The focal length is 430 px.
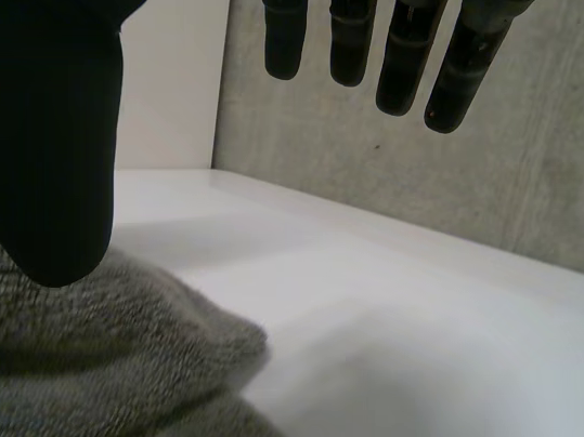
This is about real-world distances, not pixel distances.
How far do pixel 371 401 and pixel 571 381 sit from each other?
0.440 ft

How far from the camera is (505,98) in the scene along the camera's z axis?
53.6 centimetres

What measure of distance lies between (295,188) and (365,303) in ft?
1.499

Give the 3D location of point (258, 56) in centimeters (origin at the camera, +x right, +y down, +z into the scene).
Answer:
(-6.3, -30.3, 78.9)

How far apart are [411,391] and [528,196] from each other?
401 mm

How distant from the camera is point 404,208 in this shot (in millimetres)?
633

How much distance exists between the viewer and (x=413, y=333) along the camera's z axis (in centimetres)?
28.4

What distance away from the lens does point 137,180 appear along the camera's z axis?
2.078ft

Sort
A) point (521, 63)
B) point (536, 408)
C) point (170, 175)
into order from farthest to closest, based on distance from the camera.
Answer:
point (170, 175) → point (521, 63) → point (536, 408)

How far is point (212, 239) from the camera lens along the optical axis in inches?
15.95

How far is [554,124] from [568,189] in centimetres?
7.7

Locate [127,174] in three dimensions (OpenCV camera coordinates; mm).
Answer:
(-263, -70, 668)

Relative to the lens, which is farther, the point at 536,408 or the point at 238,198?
the point at 238,198

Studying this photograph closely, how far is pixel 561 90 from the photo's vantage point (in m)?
0.498

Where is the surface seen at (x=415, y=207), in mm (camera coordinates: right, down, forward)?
(177, -17, 622)

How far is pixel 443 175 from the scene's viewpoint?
1.946 feet

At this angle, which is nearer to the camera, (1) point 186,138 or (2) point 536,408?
(2) point 536,408

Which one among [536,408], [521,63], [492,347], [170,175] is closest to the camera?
[536,408]

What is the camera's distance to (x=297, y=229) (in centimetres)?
48.7

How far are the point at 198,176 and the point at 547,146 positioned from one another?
0.517m

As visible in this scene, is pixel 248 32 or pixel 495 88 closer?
pixel 495 88

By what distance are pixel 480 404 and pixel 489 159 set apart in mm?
406

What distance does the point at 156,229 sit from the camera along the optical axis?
403 millimetres
